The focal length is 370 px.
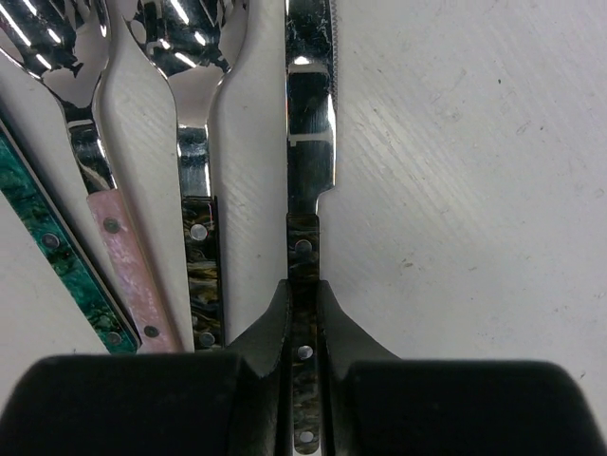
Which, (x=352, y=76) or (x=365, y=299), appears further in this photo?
(x=365, y=299)

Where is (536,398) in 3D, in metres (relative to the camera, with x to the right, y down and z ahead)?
(0.019, 0.014, 0.032)

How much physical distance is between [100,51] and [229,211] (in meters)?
0.067

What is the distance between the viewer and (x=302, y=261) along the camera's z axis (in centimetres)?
14.2

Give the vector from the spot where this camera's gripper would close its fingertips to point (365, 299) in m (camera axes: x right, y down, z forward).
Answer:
(0.024, 0.009, 0.006)

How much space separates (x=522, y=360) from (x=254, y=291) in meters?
0.128

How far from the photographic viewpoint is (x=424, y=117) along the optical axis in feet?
0.435

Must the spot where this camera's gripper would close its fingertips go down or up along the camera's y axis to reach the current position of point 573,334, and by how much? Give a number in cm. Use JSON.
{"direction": "down", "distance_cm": 2.6}

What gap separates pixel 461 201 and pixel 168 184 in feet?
0.365

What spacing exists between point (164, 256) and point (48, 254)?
42 mm

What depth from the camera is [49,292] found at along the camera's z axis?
15.3cm

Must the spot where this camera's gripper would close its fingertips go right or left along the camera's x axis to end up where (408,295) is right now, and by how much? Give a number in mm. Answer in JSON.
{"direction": "right", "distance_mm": 42}

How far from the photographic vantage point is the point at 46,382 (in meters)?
0.033

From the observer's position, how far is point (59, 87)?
12.0 cm

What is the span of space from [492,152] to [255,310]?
0.111 meters

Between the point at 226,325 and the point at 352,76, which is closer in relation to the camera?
the point at 352,76

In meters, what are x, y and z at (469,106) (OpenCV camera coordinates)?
(0.056, -0.045, 0.132)

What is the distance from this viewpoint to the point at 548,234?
5.79 inches

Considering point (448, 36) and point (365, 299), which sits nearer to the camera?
point (448, 36)

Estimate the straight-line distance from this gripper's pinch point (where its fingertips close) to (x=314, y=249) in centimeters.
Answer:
1.5

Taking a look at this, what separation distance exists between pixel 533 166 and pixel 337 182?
0.242ft

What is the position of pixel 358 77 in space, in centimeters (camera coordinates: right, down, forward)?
(1.7, -5.4, 12.8)

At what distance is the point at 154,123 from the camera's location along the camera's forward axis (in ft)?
0.434

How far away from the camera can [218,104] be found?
0.131m

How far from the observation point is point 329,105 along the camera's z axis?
127 mm
